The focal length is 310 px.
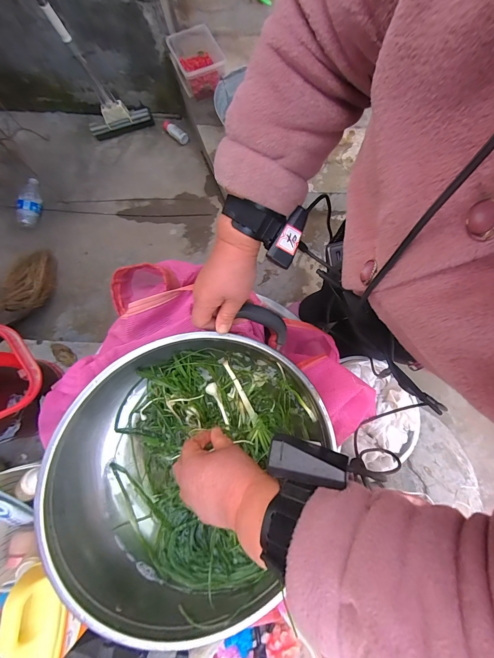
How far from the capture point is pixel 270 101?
0.837 ft

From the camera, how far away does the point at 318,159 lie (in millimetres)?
295

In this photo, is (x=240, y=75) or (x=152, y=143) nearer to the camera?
(x=240, y=75)

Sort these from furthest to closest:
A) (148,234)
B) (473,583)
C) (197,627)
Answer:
(148,234) > (197,627) > (473,583)

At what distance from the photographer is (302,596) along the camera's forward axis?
22.5 cm

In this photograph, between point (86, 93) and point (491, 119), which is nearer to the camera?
point (491, 119)

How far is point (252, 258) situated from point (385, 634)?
12.11 inches

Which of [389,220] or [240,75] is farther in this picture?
[240,75]

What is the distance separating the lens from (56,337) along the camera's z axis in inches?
49.07

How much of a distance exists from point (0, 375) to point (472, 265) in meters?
0.70

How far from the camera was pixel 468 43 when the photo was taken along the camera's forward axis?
13.0cm

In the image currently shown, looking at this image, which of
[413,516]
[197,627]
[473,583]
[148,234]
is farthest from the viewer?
[148,234]

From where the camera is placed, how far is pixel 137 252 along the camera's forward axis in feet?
4.31

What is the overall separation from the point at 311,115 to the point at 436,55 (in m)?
0.13

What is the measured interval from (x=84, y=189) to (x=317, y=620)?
5.202ft

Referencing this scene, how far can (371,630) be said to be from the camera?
0.633ft

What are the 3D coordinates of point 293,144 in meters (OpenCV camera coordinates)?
(0.043, -0.172, 0.268)

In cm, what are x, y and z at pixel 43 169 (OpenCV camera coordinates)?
(-86.5, -69.8, 135.7)

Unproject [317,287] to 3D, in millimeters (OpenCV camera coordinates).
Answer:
(284, -175, 1197)

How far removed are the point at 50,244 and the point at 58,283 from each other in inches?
6.67

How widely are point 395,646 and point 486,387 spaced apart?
0.15 meters

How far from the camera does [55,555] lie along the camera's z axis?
367mm

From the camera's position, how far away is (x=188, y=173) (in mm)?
1379
